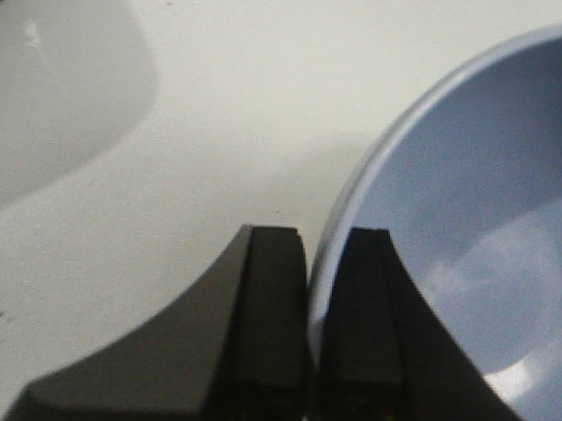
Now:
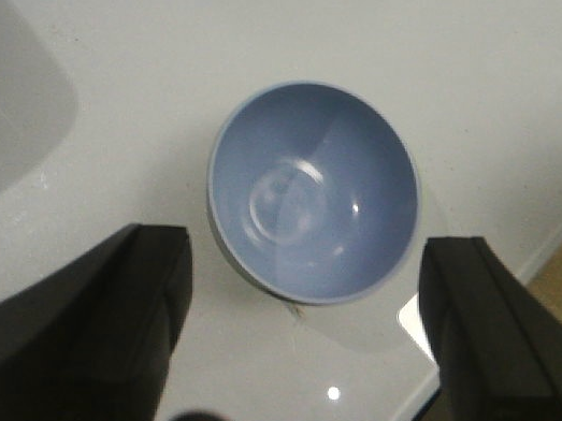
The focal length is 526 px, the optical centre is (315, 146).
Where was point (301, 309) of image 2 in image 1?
hidden
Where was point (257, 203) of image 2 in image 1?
hidden
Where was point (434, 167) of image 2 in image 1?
out of view
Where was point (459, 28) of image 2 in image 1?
out of view
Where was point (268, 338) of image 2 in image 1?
hidden
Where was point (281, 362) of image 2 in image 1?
out of view
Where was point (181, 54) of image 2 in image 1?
[287, 44]
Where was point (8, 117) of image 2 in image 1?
[72, 84]
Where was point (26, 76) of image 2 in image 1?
[101, 36]
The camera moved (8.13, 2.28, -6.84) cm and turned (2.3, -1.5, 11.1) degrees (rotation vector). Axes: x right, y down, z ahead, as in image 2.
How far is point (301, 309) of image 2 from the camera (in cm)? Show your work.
Match in image 1: hidden, so can't triangulate
Estimated depth ≈ 35.2 cm
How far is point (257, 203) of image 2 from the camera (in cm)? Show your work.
Match in image 1: hidden, so can't triangulate
Estimated depth ≈ 34.1 cm
